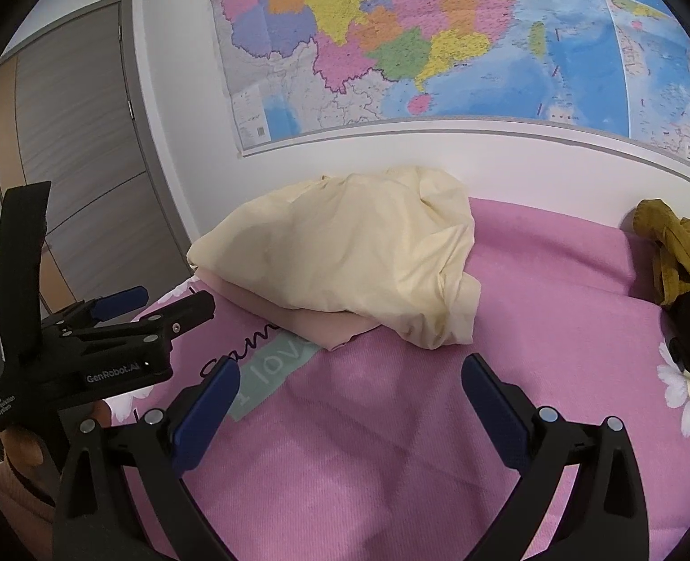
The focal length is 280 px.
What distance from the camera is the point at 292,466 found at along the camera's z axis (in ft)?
0.42

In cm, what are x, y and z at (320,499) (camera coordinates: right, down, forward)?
(-1.3, 11.4, 10.9)

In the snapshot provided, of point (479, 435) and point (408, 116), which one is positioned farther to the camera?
point (408, 116)

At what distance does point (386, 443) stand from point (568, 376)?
5.09 inches

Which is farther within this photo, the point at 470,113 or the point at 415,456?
the point at 470,113

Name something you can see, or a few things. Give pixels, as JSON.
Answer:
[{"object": "wooden wardrobe", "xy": [74, 161]}]

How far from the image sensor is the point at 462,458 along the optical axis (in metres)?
0.11

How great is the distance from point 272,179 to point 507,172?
0.42 m

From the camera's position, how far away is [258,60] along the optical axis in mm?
351

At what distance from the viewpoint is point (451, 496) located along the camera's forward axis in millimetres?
97

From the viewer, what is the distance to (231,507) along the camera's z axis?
10.6cm

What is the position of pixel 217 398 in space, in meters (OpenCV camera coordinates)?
(-0.045, 0.041, 0.082)

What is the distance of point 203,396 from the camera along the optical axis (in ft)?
0.24

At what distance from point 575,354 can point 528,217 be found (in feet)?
0.57

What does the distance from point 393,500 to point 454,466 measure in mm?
37

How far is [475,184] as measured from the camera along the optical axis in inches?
11.10

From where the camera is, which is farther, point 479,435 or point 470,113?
point 470,113

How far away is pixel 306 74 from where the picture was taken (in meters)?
0.33
